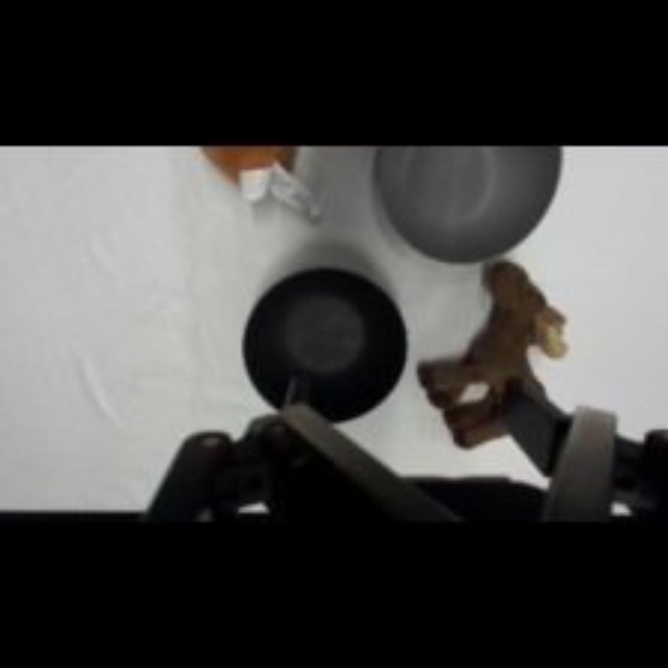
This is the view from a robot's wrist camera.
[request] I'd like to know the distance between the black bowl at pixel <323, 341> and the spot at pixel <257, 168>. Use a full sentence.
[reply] The vector from the black bowl at pixel <323, 341> to the spot at pixel <257, 168> has a length of 20 cm.
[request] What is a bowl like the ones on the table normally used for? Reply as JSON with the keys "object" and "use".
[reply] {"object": "bowl", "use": "holding or serving food"}
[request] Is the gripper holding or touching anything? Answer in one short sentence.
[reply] One finger overlaps the brown plush toy and the other overlaps a bowl's rim, but it's not clear that either is touching, and nothing appears to be held.
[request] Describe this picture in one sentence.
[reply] A robot gripper reaches over a white cloth with a black bowl, a grey bowl, a brown plush animal and part of an orange item with white tags.
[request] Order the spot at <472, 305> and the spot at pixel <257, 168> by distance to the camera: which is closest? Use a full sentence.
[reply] Between the spot at <472, 305> and the spot at pixel <257, 168>, the one more in the foreground is the spot at pixel <257, 168>.
